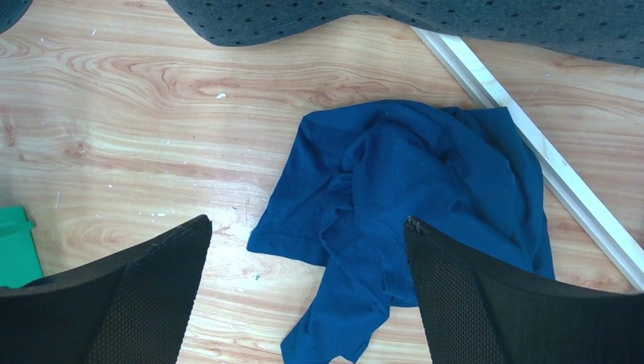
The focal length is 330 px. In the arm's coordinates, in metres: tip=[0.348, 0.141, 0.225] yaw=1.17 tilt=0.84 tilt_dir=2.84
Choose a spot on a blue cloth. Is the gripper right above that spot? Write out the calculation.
Blue cloth: pixel (394, 159)
Where the gripper would land: (332, 194)
Gap right in the image ≈ 0.055 m
Gap up in the image ≈ 0.034 m
Image right, in the arm's axes = (cos(yaw), sin(yaw)) = (cos(1.17), sin(1.17)) = (0.390, 0.921)
Image up, in the arm's axes = (-sin(yaw), cos(yaw)) = (-0.921, 0.390)
Move = gap right · image right + gap up · image up = 0.055 · (0.390, 0.921) + 0.034 · (-0.921, 0.390) = (-0.010, 0.064) m
Target = tip + move = (0.348, 0.141) + (-0.010, 0.064) = (0.338, 0.205) m
Distance to move = √((-0.010)² + 0.064²) = 0.065 m
Lined up (within 0.02 m)? 0.065 ≥ 0.02, so no
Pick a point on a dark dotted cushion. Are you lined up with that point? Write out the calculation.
Dark dotted cushion: pixel (586, 28)
Where the gripper would land: (332, 194)
Gap right in the image ≈ 0.181 m
Gap up in the image ≈ 0.123 m
Image right, in the arm's axes = (cos(yaw), sin(yaw)) = (cos(1.17), sin(1.17)) = (0.390, 0.921)
Image up, in the arm's axes = (-sin(yaw), cos(yaw)) = (-0.921, 0.390)
Move = gap right · image right + gap up · image up = 0.181 · (0.390, 0.921) + 0.123 · (-0.921, 0.390) = (-0.043, 0.215) m
Target = tip + move = (0.348, 0.141) + (-0.043, 0.215) = (0.305, 0.356) m
Distance to move = √((-0.043)² + 0.215²) = 0.219 m
Lined up (within 0.02 m)? 0.219 ≥ 0.02, so no
